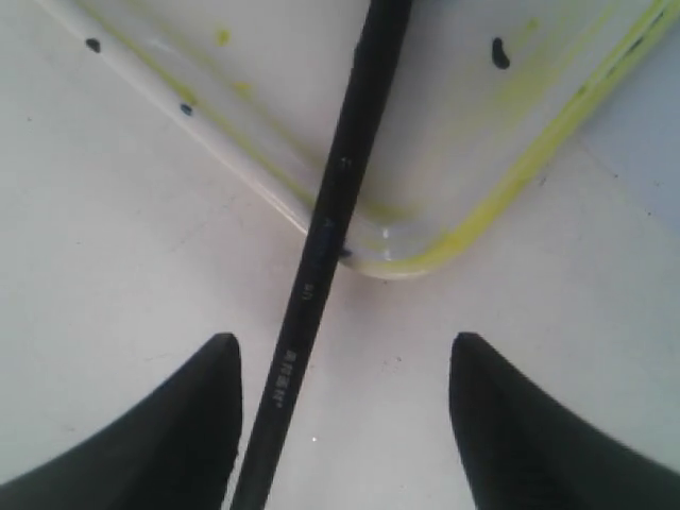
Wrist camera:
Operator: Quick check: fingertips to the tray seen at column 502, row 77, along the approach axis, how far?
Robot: About 7.9 cm, forward only.
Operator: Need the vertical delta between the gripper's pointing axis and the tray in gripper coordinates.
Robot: Approximately 5.9 cm up.
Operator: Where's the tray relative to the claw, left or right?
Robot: From what I can see, right.
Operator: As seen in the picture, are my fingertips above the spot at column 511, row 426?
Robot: Yes.
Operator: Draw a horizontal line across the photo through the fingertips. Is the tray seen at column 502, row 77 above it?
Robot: Yes.
